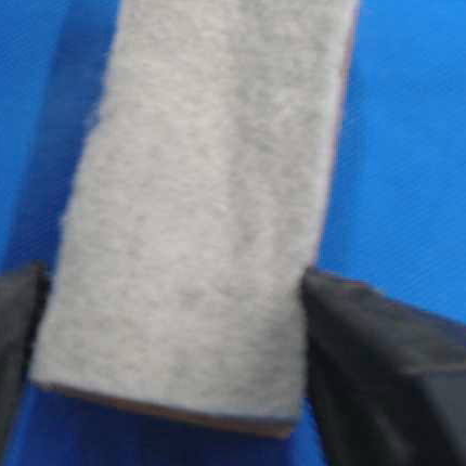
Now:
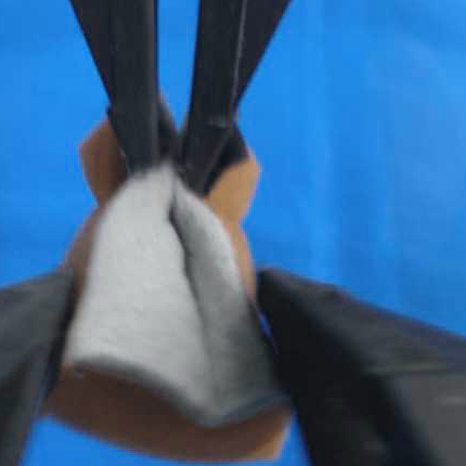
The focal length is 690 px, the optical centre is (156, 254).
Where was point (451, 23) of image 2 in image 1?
out of view
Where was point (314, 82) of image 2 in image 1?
out of view
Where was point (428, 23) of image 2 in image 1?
out of view
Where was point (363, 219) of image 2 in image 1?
out of view
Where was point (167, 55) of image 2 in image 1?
out of view
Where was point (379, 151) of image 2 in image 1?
out of view
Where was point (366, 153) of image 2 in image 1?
out of view
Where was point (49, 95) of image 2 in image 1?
out of view
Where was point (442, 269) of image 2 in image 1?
out of view
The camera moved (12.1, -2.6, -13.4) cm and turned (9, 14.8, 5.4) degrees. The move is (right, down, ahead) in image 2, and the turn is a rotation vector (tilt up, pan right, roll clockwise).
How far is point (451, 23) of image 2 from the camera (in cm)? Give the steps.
Same point in image 1: out of view, so can't triangulate
Depth by eye ≈ 36.5 cm
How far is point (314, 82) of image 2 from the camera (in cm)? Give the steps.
Same point in image 1: out of view, so can't triangulate
Depth by eye ≈ 34.7 cm
